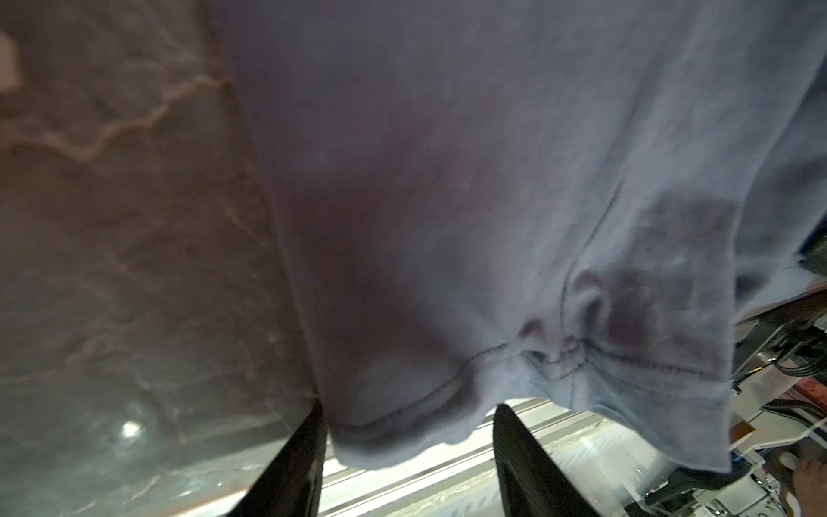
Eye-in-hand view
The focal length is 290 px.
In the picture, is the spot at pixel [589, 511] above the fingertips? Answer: no
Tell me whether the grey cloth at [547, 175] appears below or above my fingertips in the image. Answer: above
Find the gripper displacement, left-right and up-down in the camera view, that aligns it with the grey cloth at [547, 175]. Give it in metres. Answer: 0.030m to the right, then 0.074m up
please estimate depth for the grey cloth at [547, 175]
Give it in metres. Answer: 0.064m
